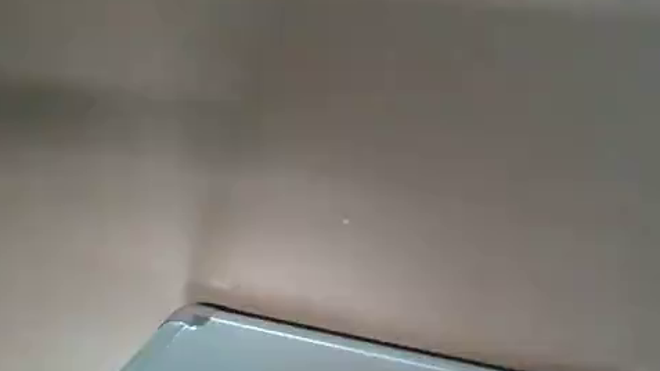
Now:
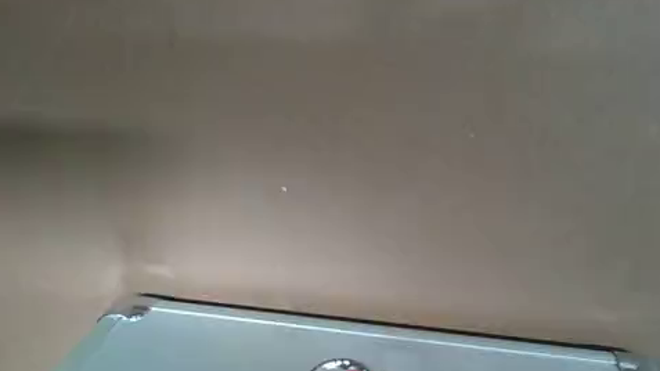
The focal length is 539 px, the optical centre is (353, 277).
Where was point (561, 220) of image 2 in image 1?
[608, 274]
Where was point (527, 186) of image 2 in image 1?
[579, 239]
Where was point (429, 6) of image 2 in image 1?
[500, 67]
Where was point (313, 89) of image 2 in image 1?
[382, 133]
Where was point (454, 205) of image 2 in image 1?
[506, 250]
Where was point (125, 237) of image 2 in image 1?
[191, 250]
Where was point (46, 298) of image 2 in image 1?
[112, 297]
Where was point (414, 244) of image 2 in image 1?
[463, 282]
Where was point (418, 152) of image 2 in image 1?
[476, 199]
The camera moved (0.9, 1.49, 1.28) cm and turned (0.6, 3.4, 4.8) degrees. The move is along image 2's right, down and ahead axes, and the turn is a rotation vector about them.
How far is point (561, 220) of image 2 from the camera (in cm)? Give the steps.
Same point in image 1: (608, 274)
Lens distortion: small
With the camera's turn undone = (608, 274) rotated by (-0.6, -3.4, -4.8) degrees = (569, 260)
Disparity in y = 260 - 220 = 40 px
Pixels from centre = 260 - 277 = -17 px
Depth = (focal length * move down - pixels from centre * move ahead) / disparity = (539 * 1.49 - (-17) * 1.28) / 40 = (803.11 - (-21.76)) / 40 = 824.87 / 40 = 20.6 cm
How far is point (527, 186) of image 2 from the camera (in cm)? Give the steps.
Same point in image 1: (579, 239)
Lens distortion: small
With the camera's turn undone = (579, 239) rotated by (-0.6, -3.4, -4.8) degrees = (539, 228)
Disparity in y = 228 - 186 = 42 px
Pixels from centre = 228 - 277 = -49 px
Depth = (focal length * move down - pixels from centre * move ahead) / disparity = (539 * 1.49 - (-49) * 1.28) / 42 = (803.11 - (-62.72)) / 42 = 865.83 / 42 = 20.6 cm
